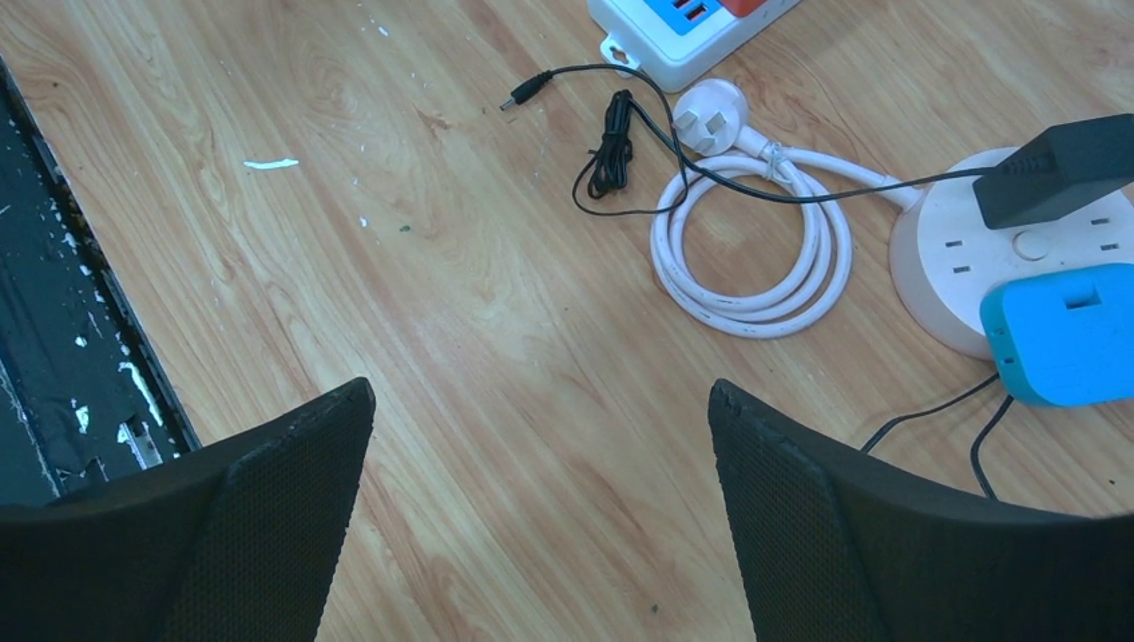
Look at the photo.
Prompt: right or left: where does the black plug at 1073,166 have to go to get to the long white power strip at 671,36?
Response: left

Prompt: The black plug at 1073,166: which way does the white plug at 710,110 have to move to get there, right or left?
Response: right

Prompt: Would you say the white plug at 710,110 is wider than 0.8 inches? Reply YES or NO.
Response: YES

